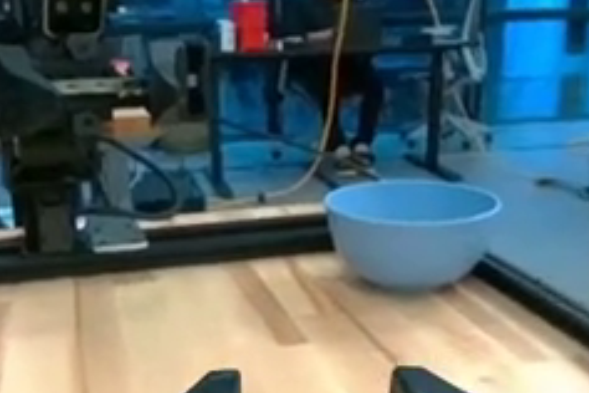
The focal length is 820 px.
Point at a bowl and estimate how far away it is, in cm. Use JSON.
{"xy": [411, 227], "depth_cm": 63.7}
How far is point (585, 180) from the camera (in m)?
4.325
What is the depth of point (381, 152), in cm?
492.6
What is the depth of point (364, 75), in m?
4.605
